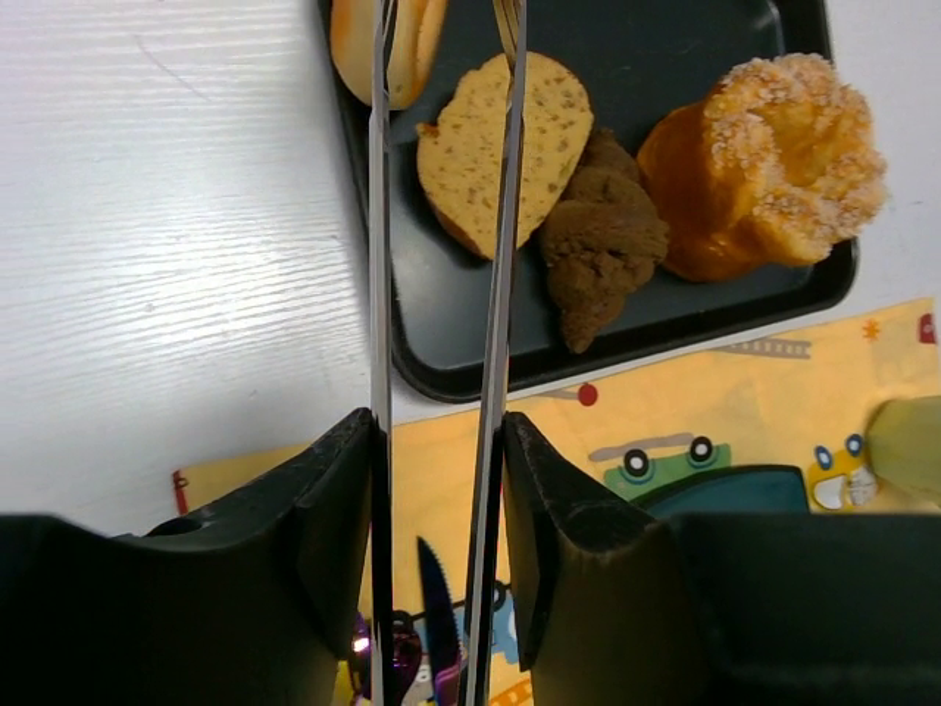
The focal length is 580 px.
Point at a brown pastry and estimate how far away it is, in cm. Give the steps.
Pixel: (603, 250)
Endpoints: (547, 218), (652, 275)
Size in pixels = sqrt((652 - 547)^2 + (275 - 218)^2) = 119 px
Real size: about 6.5 cm
Depth = focal length * real size / size in pixels = 580 * 6.5 / 119 = 31.7 cm
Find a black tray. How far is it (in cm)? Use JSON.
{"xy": [721, 36], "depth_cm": 37.9}
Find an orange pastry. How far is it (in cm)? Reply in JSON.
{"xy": [766, 161], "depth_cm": 28.3}
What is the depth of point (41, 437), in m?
0.247
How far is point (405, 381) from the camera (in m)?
0.304
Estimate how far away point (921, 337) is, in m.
0.454
